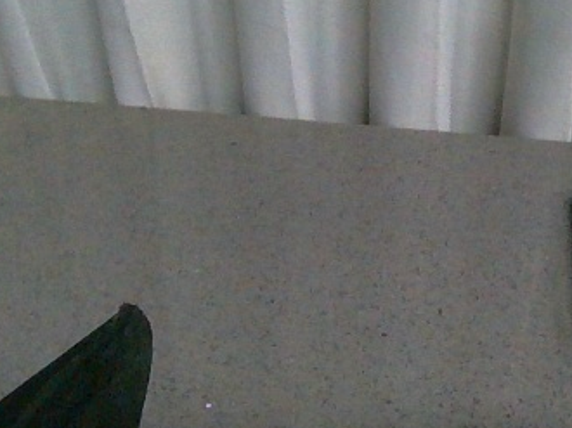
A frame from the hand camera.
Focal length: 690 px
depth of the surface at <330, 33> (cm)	67.8
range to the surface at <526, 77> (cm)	63.0
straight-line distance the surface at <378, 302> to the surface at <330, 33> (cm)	31.8
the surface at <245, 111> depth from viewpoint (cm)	75.0
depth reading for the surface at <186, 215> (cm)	57.3
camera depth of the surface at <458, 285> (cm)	47.9
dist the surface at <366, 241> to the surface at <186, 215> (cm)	14.9
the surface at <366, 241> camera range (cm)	53.0
